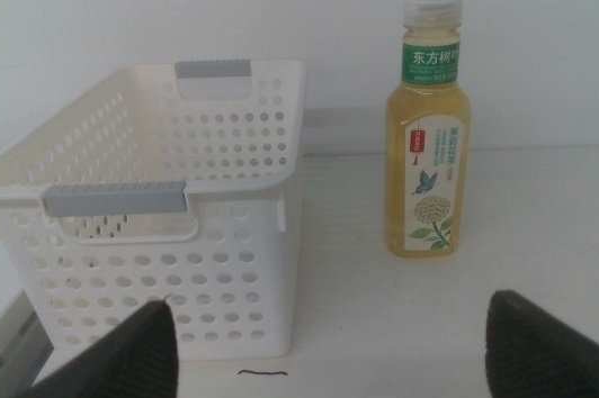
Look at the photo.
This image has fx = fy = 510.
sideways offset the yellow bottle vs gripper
Right by 8.1 cm.
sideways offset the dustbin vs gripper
Left by 8.5 cm.
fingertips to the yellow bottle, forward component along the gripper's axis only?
Approx. 26.6 cm.
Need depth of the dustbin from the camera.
Approx. 53.5 cm.
